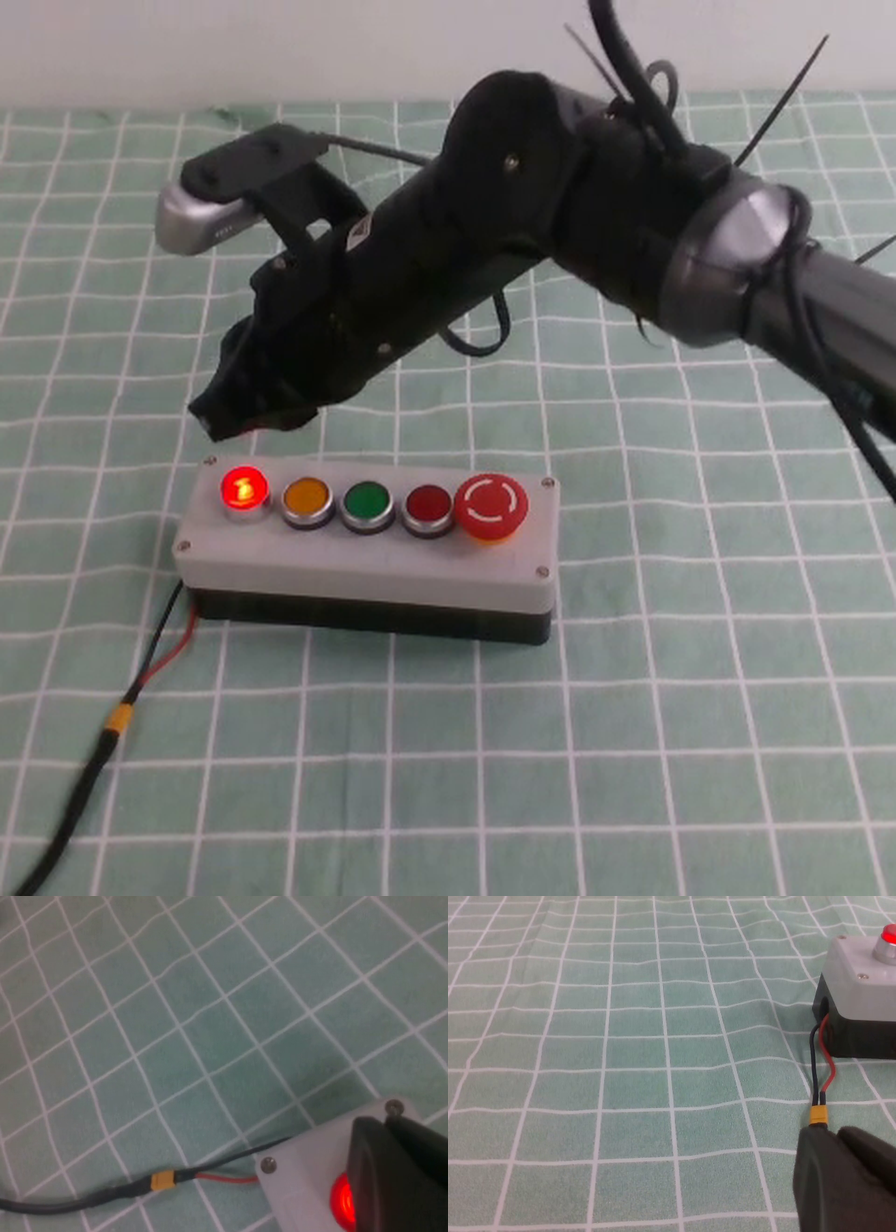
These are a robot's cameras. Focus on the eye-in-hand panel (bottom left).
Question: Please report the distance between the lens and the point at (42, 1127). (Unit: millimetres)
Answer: The depth is 299 mm.

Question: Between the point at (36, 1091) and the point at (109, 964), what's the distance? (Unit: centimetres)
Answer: The distance is about 11.1 cm.

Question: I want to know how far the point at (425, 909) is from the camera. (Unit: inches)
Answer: 10.1 in, roughly.

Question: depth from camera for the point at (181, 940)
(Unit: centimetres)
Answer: About 31.5 cm from the camera.

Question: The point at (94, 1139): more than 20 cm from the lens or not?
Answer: yes

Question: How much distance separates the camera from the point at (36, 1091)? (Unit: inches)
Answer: The point at (36, 1091) sits about 12.3 in away.

